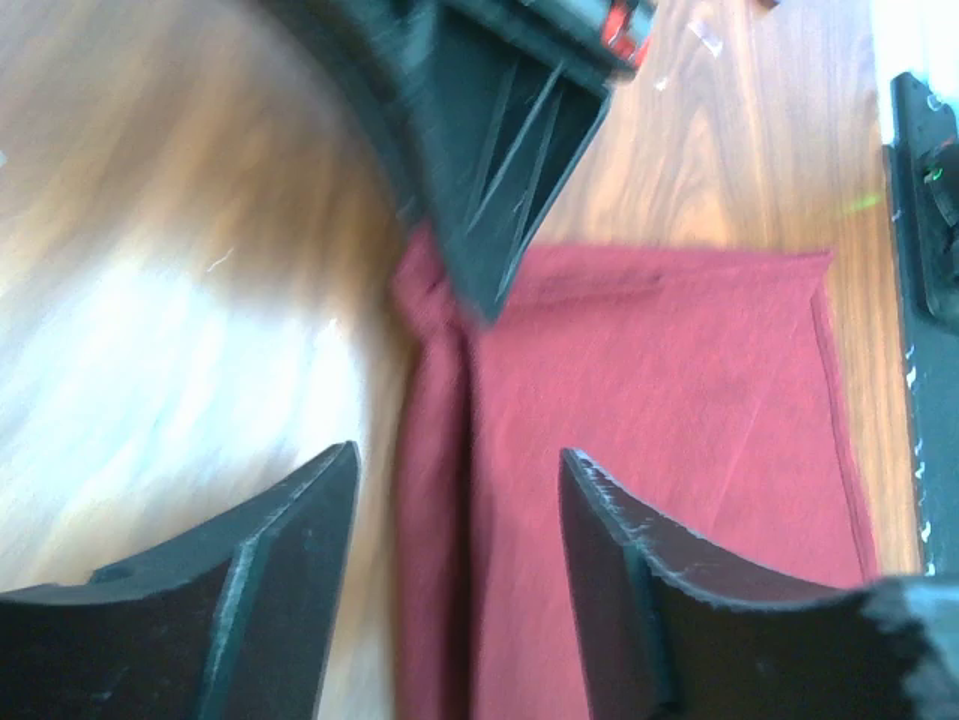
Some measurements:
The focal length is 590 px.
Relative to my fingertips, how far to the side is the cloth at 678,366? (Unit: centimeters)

9.1 cm to the right.

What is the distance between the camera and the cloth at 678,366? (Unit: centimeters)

About 25.4 cm.

